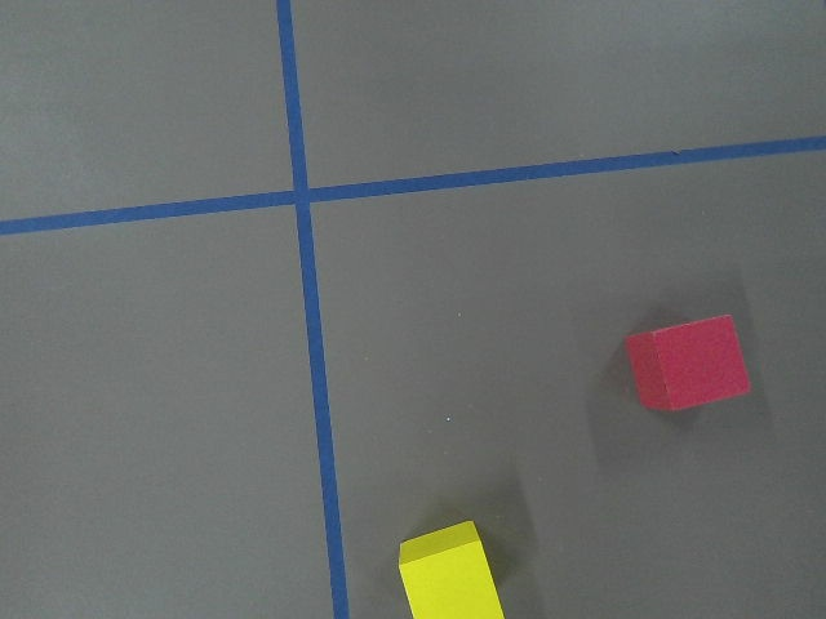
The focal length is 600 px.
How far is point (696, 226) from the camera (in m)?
0.42
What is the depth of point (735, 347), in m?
0.36
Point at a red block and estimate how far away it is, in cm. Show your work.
Location: (687, 366)
Edge pixels: (635, 376), (741, 353)
Span in the image = sqrt((741 - 635)^2 + (376 - 353)^2) = 108 px
Physical span: about 6.6 cm
Depth = focal length * physical span / span in the image = 600 * 6.6 / 108 = 36.7 cm
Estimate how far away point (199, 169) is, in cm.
42.3
